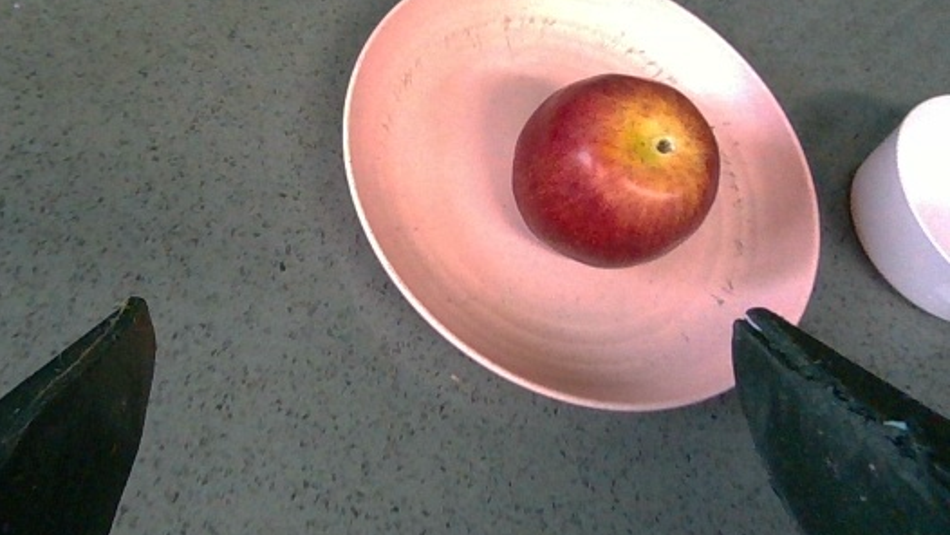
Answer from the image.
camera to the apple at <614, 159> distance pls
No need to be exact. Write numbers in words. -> Twenty-seven centimetres.
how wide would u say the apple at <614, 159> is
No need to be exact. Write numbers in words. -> Eight centimetres.
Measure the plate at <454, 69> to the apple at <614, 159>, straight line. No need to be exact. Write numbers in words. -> Eleven centimetres.
